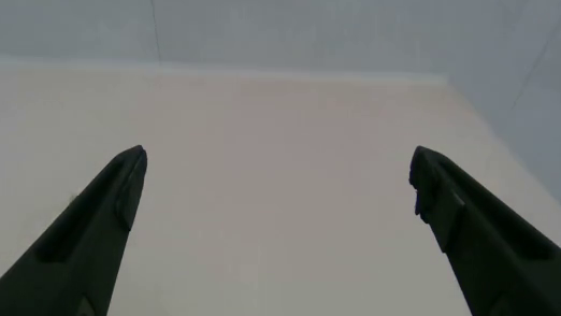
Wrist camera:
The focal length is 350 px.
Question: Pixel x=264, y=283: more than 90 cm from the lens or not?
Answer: no

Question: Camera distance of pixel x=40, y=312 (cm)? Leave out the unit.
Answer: 6.3

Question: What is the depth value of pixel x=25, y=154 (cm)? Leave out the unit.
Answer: 48.4

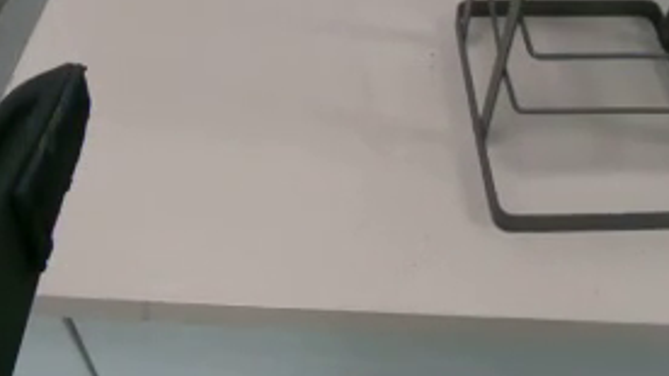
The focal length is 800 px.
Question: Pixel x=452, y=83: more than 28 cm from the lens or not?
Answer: yes

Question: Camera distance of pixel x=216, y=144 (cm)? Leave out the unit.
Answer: 38.4

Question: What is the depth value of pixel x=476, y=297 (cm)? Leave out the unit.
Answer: 33.2

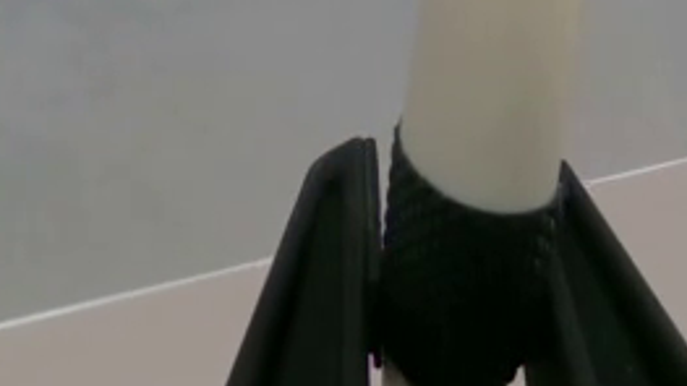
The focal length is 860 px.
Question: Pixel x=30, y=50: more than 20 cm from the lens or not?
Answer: yes

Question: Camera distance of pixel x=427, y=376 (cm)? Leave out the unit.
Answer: 10.1

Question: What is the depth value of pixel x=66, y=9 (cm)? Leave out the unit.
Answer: 46.6

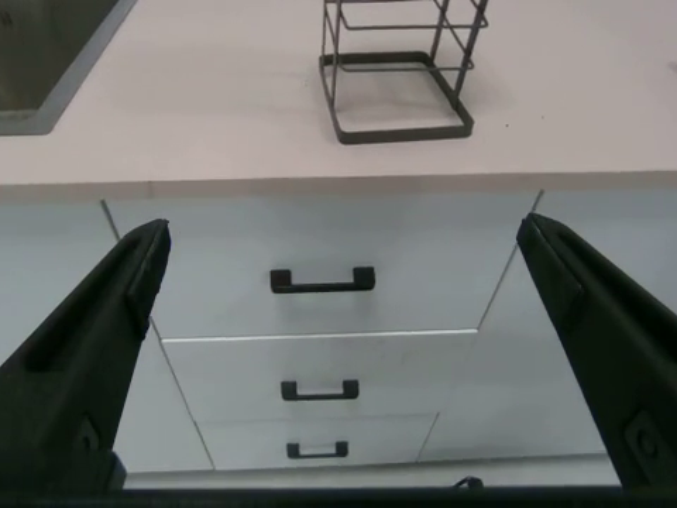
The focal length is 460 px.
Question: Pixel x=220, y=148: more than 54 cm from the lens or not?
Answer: no

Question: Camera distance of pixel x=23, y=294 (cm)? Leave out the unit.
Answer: 42.8

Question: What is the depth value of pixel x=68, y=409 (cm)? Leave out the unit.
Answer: 7.1

